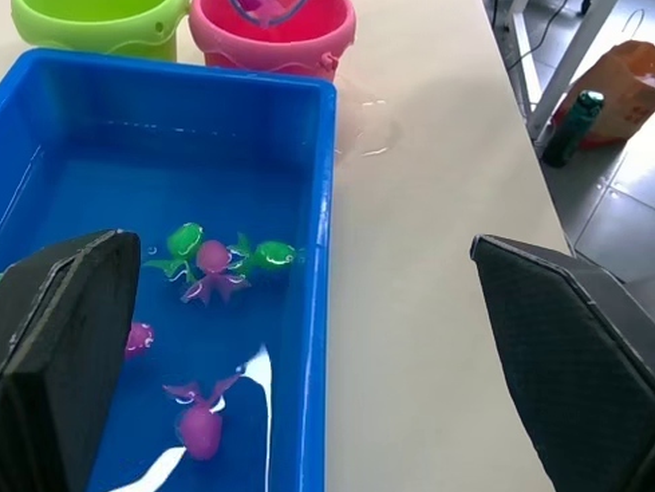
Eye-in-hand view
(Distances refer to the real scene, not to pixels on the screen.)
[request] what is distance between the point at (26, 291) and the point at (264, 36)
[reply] 370 millimeters
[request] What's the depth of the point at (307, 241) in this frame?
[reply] 241 millimeters
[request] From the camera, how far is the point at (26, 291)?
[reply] 63 millimeters
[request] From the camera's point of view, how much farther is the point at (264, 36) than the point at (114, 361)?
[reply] 315 millimeters
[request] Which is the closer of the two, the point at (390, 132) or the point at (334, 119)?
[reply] the point at (334, 119)
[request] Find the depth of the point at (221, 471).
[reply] 228 millimeters
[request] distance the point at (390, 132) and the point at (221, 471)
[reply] 289 millimeters
